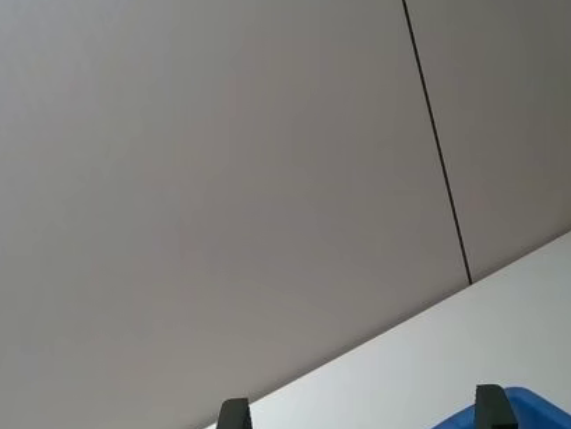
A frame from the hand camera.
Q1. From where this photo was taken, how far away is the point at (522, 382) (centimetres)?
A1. 44.8 centimeters

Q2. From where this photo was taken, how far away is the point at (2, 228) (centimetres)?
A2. 45.4 centimeters

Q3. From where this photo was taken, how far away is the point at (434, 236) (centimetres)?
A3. 61.5 centimeters

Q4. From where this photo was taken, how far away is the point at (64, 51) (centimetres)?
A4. 46.0 centimeters

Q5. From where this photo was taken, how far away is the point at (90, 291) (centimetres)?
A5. 48.5 centimeters

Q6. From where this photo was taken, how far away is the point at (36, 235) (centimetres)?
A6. 46.4 centimeters

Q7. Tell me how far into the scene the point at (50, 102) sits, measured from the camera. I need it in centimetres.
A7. 46.1 centimeters

